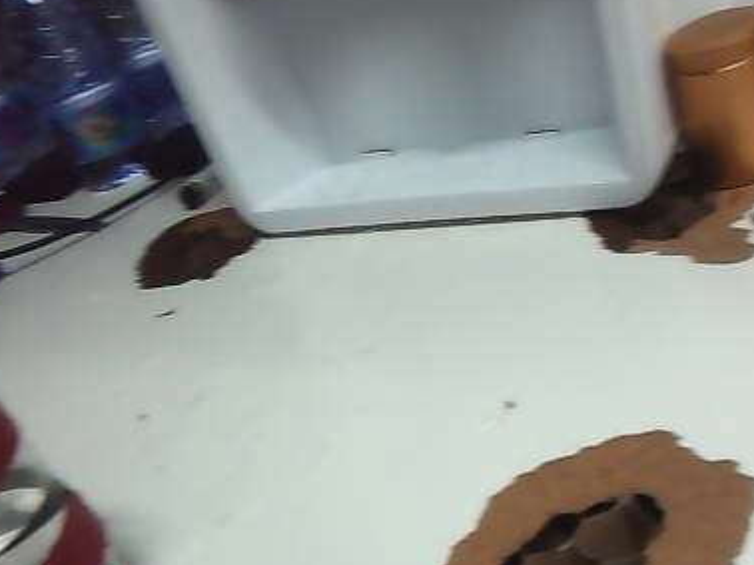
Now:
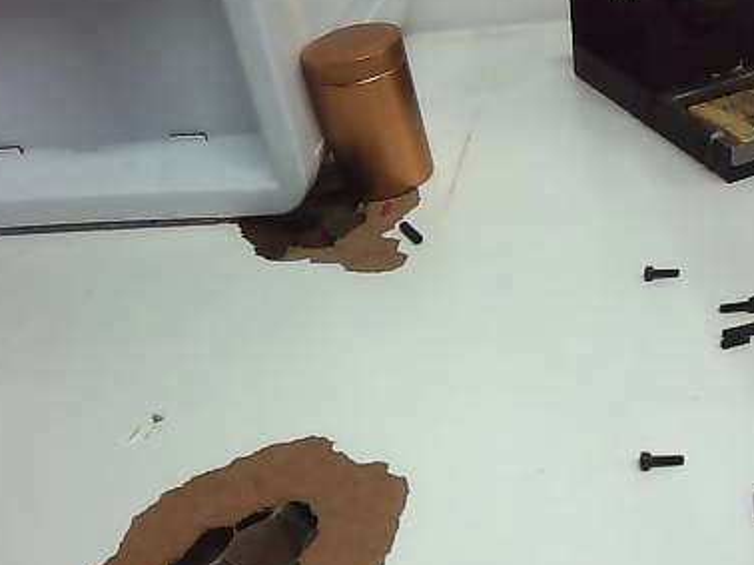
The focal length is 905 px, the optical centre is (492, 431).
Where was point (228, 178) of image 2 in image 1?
[579, 173]
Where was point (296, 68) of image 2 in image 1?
[658, 60]
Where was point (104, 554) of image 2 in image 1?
[465, 528]
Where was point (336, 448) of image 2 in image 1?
[683, 443]
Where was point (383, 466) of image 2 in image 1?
[733, 464]
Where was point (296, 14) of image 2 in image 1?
[657, 5]
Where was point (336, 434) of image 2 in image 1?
[683, 429]
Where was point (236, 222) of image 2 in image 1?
[584, 216]
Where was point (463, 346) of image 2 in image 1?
out of view
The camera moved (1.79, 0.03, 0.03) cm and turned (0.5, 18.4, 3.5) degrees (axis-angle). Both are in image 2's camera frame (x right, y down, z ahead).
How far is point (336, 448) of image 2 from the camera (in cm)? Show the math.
In image 1: (683, 443)
Lens distortion: small
With the camera's turn undone = (683, 443) rotated by (-0.5, -18.4, -3.5) degrees = (390, 448)
Parallax in x = 390 − 336 = 54 px
Pixels from centre = 390 − 492 = -102 px
Depth = (focal length × move right − pixels from centre × move ahead) / parallax = (905 × 1.79 − (-102) × 0.03) / 54 = (1619.95 − (-3.06)) / 54 = 1623.01 / 54 = 30.1 cm
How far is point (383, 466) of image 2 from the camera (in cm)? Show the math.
In image 1: (733, 464)
Lens distortion: small
With the camera's turn undone = (733, 464) rotated by (-0.5, -18.4, -3.5) degrees = (439, 465)
Parallax in x = 439 − 383 = 56 px
Pixels from centre = 439 − 492 = -53 px
Depth = (focal length × move right − pixels from centre × move ahead) / parallax = (905 × 1.79 − (-53) × 0.03) / 56 = (1619.95 − (-1.59)) / 56 = 1621.54 / 56 = 29.0 cm
